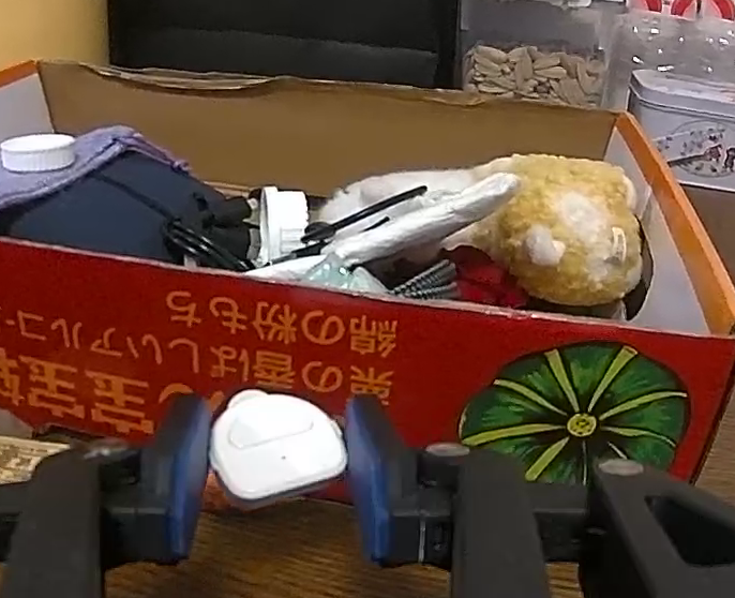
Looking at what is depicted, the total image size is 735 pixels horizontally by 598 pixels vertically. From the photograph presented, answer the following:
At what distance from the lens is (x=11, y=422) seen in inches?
9.14

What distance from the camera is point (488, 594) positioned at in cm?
6.9

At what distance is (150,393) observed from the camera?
216mm

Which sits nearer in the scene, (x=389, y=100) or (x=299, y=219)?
(x=299, y=219)

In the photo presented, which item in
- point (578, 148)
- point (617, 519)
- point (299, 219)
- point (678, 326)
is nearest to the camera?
point (617, 519)

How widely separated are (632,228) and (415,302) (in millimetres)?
127

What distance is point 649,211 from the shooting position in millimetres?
294

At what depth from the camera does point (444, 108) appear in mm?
392

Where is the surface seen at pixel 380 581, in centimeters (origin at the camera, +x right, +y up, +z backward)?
(0.5, -7.4, -20.0)

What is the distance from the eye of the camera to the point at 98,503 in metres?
0.082

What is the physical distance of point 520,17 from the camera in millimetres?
510

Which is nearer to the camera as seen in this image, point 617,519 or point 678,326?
point 617,519

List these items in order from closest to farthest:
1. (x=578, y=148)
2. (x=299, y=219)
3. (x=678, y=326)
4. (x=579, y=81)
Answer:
(x=678, y=326)
(x=299, y=219)
(x=578, y=148)
(x=579, y=81)

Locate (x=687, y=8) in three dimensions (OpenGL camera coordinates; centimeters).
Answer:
(24.9, 21.3, -54.3)

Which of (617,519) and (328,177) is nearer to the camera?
(617,519)

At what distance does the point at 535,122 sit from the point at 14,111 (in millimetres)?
276

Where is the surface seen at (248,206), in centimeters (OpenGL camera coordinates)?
(-4.8, 3.7, -31.8)

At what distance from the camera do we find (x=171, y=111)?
1.368 feet

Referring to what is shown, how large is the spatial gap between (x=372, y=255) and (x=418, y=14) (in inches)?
13.23

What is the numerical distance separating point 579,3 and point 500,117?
0.479ft

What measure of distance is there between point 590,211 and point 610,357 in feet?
0.319

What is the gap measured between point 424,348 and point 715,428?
81 mm

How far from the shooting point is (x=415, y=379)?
7.81 inches
